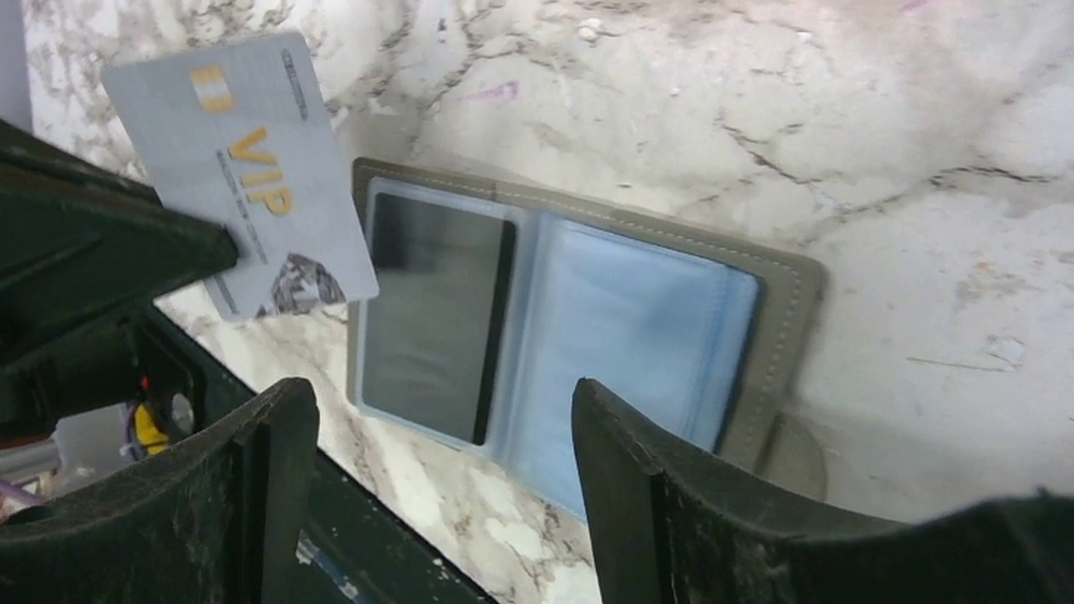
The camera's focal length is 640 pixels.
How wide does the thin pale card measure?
Around 52 millimeters, I'd say.
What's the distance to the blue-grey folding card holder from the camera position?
I'd estimate 201 millimeters.
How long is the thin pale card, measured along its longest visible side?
close to 80 millimeters
